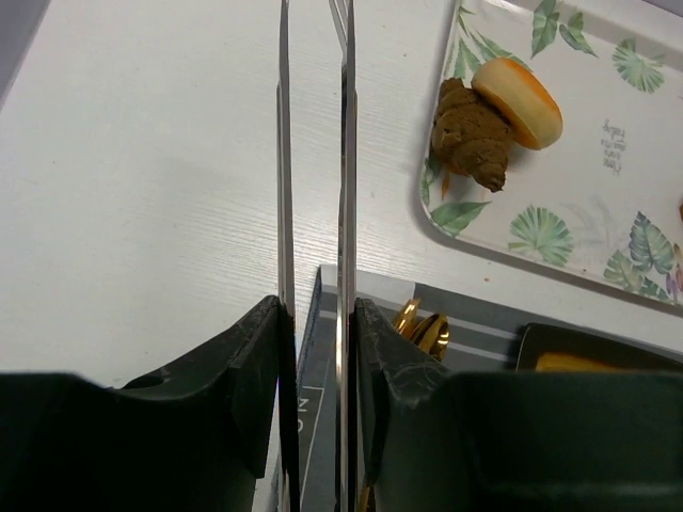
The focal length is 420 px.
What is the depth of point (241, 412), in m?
0.079
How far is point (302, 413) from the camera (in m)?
0.336
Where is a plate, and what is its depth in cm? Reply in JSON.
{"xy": [587, 205], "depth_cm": 43.5}
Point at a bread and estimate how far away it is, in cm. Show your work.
Location: (502, 80)
Edge pixels: (488, 62), (553, 142)
Size in the image = sqrt((553 - 488)^2 + (142 - 62)^2) = 103 px
True size: about 9.2 cm
Depth = focal length * true size / size in the image = 420 * 9.2 / 103 = 37.5 cm
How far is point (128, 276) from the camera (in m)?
0.338
